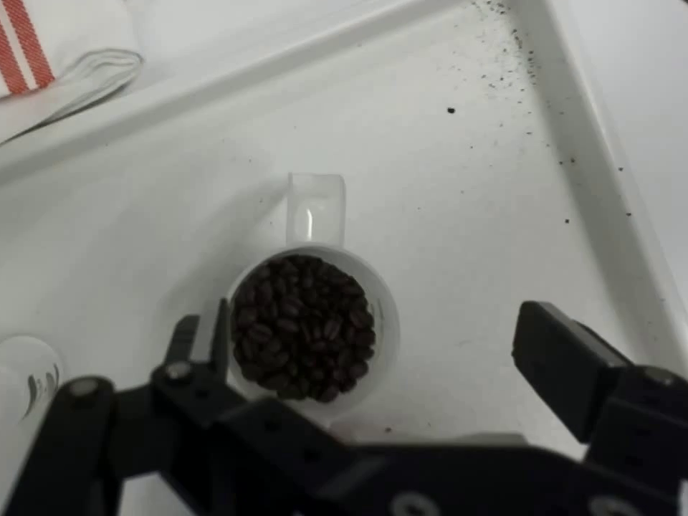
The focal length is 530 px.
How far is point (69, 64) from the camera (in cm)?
28.4
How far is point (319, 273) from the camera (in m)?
0.248
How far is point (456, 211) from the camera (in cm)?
32.5
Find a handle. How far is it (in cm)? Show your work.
Pixel: (315, 207)
Endpoints: (287, 209), (345, 212)
Span in the image = sqrt((345 - 287)^2 + (212 - 209)^2) = 58 px
Physical span ≈ 3.6 cm
Depth = focal length * physical span / span in the image = 530 * 3.6 / 58 = 32.9 cm
